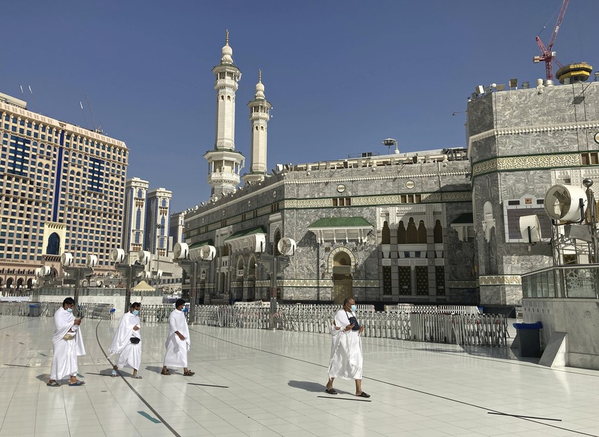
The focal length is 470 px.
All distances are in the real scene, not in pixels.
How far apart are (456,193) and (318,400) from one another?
24594 millimetres

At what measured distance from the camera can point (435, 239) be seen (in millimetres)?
29750

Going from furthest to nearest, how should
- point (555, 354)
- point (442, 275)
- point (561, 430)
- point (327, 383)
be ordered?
point (442, 275)
point (555, 354)
point (327, 383)
point (561, 430)

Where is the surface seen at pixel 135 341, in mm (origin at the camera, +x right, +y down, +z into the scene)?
(-3186, 2399, 9133)

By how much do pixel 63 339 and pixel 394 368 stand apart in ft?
21.8

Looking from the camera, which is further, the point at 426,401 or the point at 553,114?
the point at 553,114

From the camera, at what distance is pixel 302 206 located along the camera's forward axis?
1282 inches

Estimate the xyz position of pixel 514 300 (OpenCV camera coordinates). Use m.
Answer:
(9.67, 3.66, 21.09)

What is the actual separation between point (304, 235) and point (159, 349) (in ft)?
63.5

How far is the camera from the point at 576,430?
5.45m

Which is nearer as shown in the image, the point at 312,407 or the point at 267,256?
the point at 312,407

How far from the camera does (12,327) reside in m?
21.4

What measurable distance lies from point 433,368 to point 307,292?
69.4 feet

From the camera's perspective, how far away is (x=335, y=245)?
102ft

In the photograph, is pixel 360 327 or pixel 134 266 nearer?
pixel 360 327

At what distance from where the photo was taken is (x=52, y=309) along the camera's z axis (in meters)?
30.7

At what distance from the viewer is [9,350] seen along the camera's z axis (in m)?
12.9

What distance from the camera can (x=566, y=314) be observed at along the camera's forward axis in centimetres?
1044

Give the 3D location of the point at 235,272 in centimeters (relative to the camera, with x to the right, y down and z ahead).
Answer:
(-540, 448, 3934)

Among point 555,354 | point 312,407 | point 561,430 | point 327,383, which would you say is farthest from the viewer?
point 555,354

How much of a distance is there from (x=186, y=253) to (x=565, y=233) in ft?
69.5

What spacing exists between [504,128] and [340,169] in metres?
11.9

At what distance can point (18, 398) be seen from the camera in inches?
279
